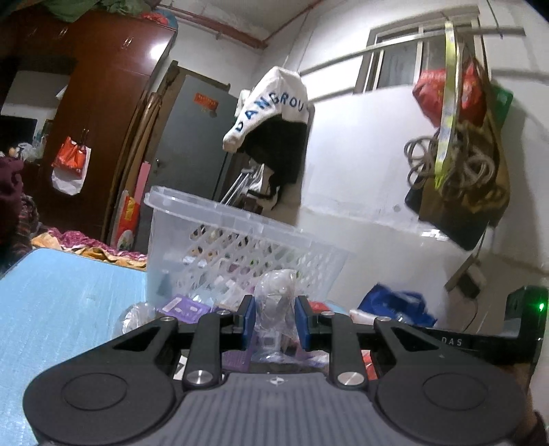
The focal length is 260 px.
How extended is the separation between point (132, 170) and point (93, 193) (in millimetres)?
524

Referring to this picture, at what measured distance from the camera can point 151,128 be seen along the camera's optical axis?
224.9cm

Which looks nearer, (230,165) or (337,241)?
(337,241)

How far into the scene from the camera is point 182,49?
222.3cm

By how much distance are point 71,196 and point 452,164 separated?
251.9 cm

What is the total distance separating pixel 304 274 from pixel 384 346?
0.23 meters

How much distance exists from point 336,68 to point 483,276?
57.14 inches

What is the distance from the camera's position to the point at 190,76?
2224mm

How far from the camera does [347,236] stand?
1.06m

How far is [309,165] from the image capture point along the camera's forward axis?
1.39 meters

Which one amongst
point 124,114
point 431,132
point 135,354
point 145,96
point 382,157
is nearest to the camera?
point 135,354

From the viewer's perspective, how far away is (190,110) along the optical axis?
7.624ft

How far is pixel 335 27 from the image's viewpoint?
139.4 centimetres

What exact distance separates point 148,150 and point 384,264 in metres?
2.48

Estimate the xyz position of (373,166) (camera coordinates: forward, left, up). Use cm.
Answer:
(100.5, -42.6, 32.7)

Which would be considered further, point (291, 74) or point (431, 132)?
point (291, 74)

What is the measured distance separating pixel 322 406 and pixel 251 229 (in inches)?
8.43

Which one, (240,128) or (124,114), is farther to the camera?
(124,114)

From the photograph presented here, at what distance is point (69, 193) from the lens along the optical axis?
5.325 ft

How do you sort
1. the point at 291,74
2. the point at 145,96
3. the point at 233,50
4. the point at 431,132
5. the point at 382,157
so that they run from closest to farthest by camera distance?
the point at 431,132, the point at 382,157, the point at 291,74, the point at 145,96, the point at 233,50

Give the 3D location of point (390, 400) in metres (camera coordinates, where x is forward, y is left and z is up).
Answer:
(0.046, -0.027, -0.036)

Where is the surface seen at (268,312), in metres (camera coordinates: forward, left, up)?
(0.143, 0.003, -0.040)

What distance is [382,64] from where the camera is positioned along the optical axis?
1114mm
